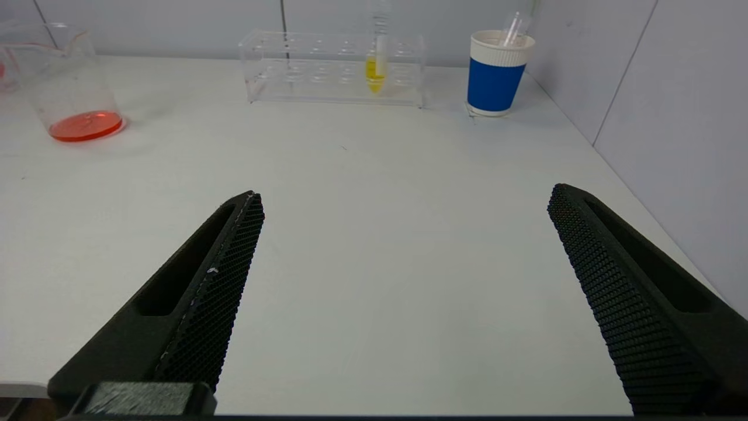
With the gripper opened to 150 mm, will the paper cup fit between the fingers? Answer yes or no.
yes
How long is the paper cup, measured along its longest visible side?
about 88 mm
What's the z-distance of the paper cup from the camera?
about 449 mm
